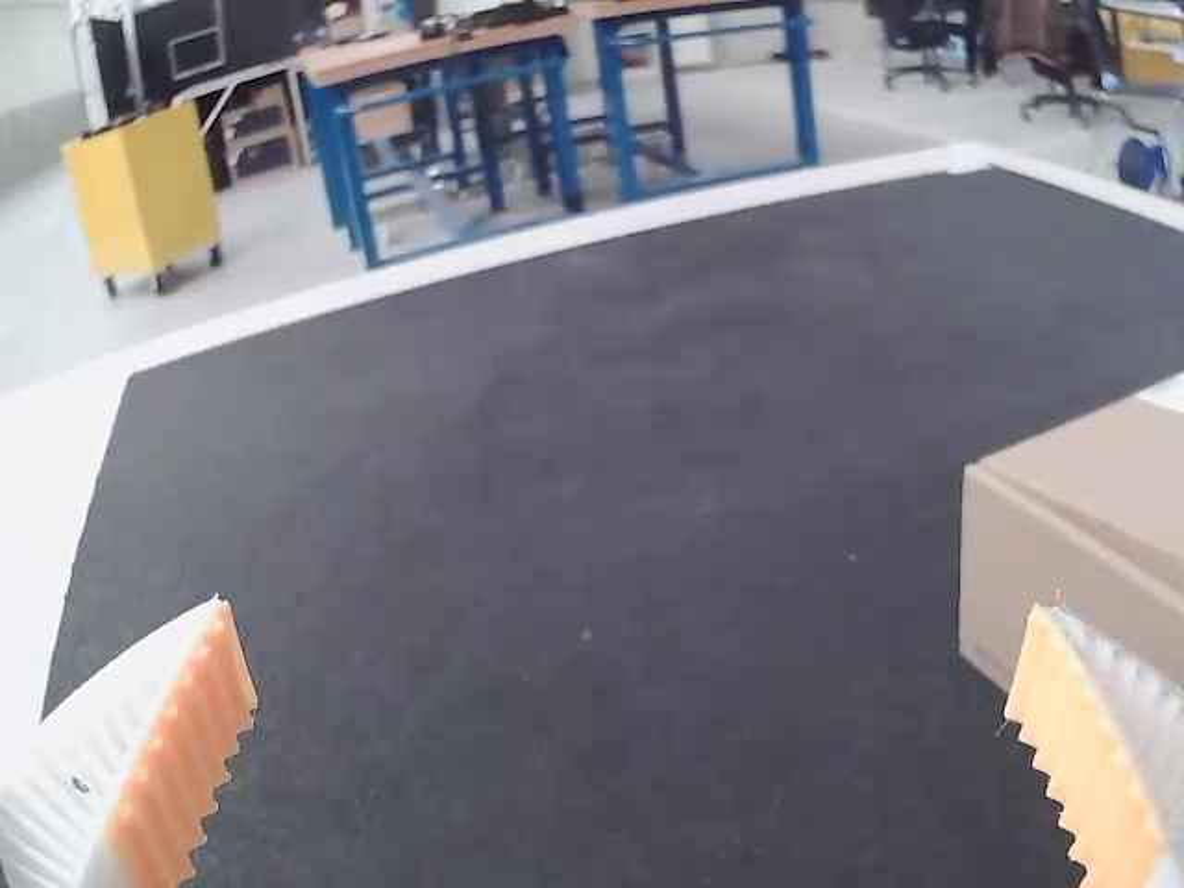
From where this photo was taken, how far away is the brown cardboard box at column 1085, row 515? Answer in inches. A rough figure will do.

12

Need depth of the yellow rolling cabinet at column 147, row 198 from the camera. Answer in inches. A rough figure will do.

152

